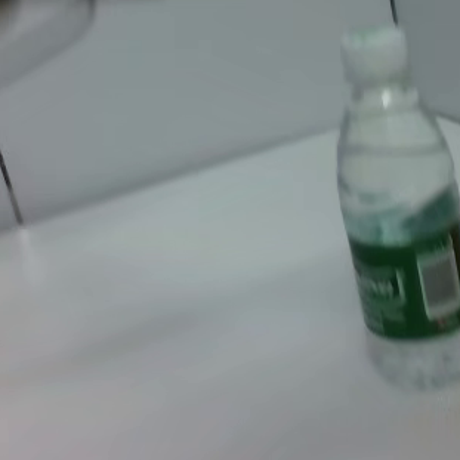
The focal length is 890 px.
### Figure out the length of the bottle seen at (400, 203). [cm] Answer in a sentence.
Lengthwise, the bottle seen at (400, 203) comes in at around 18.1 centimeters.

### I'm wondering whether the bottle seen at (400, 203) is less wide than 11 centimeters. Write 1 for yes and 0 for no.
1

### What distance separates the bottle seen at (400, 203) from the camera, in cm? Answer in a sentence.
The picture puts the bottle seen at (400, 203) at a depth of 42.5 centimeters.

